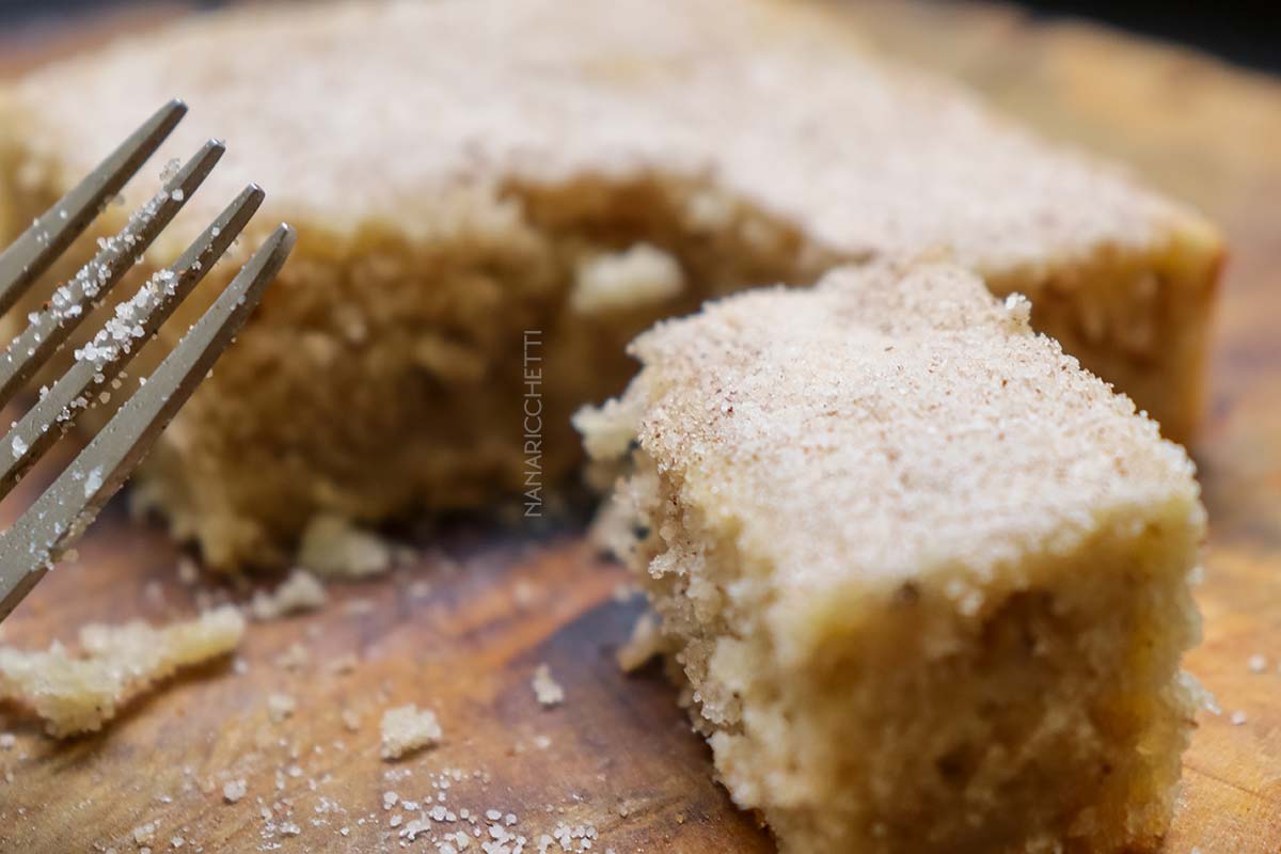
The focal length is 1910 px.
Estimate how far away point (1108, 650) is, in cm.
13.4
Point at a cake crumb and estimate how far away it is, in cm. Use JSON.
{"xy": [626, 281], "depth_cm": 18.7}
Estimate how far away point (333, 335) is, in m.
0.178
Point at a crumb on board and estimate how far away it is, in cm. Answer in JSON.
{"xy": [342, 550], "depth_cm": 18.0}
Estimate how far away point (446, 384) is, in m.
0.187
